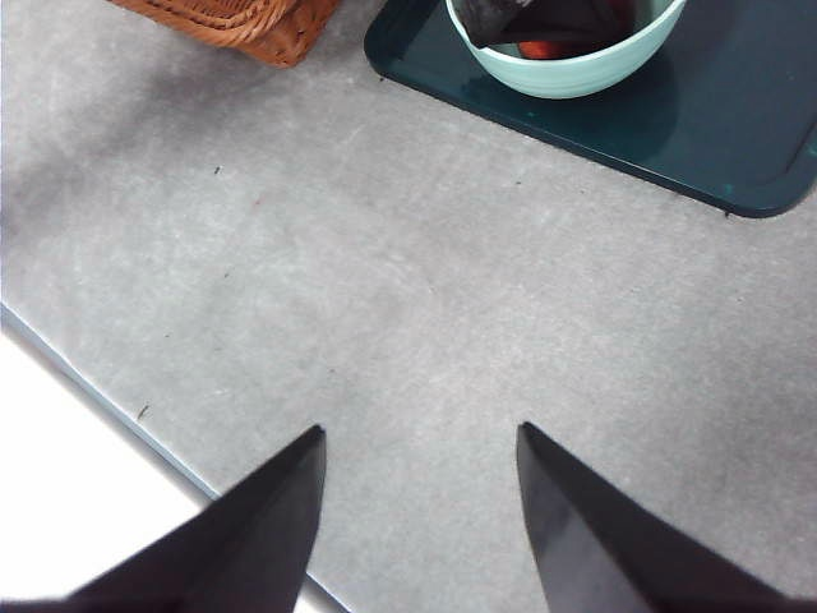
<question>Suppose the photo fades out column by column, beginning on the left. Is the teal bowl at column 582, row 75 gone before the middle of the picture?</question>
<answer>no</answer>
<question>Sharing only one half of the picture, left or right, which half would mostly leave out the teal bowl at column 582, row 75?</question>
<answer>left</answer>
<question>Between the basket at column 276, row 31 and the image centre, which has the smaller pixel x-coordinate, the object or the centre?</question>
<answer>the object</answer>
